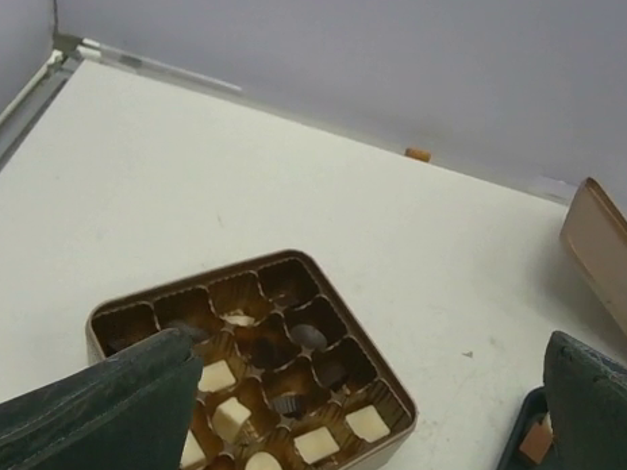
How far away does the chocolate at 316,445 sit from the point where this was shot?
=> From the viewpoint of this photo, the chocolate at 316,445 is 41.8 cm away.
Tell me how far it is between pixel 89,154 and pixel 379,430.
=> Pixel 89,154 and pixel 379,430 sit about 38.2 cm from each other.
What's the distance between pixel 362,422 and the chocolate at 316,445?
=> The 3D distance between pixel 362,422 and the chocolate at 316,445 comes to 4.2 cm.
